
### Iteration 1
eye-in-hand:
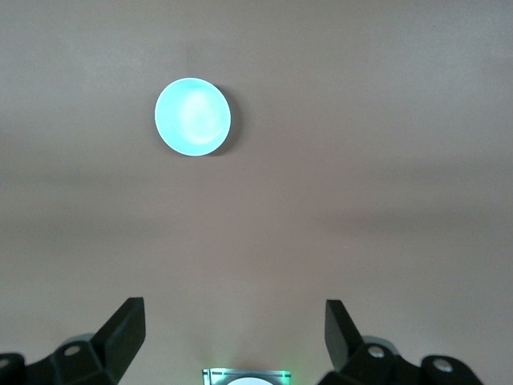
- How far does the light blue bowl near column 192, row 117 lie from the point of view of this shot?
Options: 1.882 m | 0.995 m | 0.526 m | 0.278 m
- 0.526 m
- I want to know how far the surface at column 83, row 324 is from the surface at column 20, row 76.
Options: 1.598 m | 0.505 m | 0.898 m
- 0.505 m

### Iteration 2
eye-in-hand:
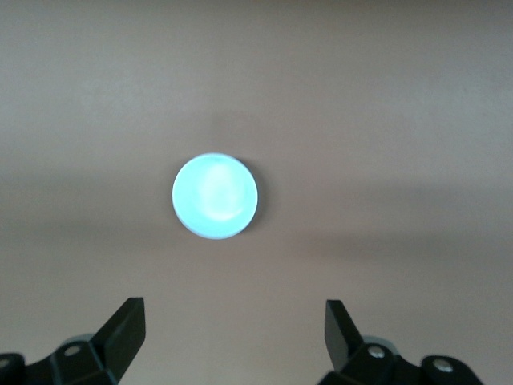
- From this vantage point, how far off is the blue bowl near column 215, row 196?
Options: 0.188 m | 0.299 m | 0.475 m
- 0.475 m
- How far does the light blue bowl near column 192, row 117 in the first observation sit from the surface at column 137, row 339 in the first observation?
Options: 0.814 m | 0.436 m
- 0.436 m
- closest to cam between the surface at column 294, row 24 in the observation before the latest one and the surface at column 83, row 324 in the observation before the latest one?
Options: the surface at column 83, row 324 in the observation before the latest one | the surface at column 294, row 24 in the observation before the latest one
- the surface at column 294, row 24 in the observation before the latest one
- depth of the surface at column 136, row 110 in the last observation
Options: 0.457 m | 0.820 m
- 0.457 m
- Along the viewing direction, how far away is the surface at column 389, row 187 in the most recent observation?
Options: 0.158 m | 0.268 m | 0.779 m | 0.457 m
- 0.457 m
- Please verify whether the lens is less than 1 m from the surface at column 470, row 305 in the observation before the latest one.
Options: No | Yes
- Yes
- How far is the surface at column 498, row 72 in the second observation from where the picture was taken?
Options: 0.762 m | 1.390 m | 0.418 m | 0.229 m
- 0.418 m
